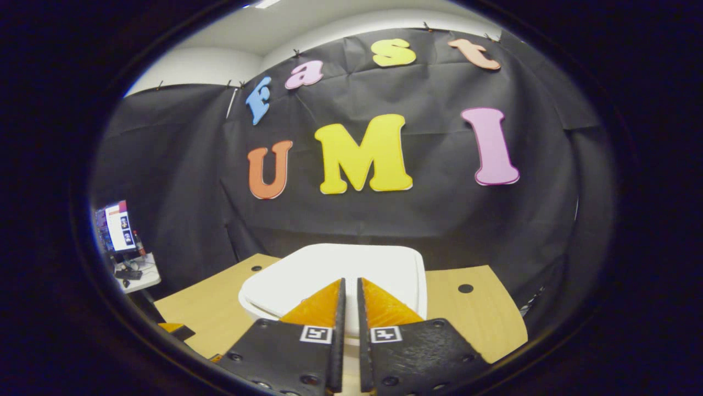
Q: Who's farther from the camera here, the spot at pixel 433,162 or the spot at pixel 211,190?
Options: the spot at pixel 433,162 | the spot at pixel 211,190
A: the spot at pixel 211,190
Q: I'm trying to figure out if the spot at pixel 224,164 or the spot at pixel 383,145 is closer to the camera. Which?
Options: the spot at pixel 383,145 | the spot at pixel 224,164
A: the spot at pixel 383,145
Q: Based on this photo, what's the distance between the spot at pixel 296,259 and the spot at pixel 221,121?
Options: 211.9 cm | 122.4 cm | 70.7 cm | 40.9 cm
A: 122.4 cm
Q: Depth of the spot at pixel 296,259 from the viewer?
Options: 25.3 cm | 8.3 cm | 14.5 cm | 44.2 cm
A: 25.3 cm
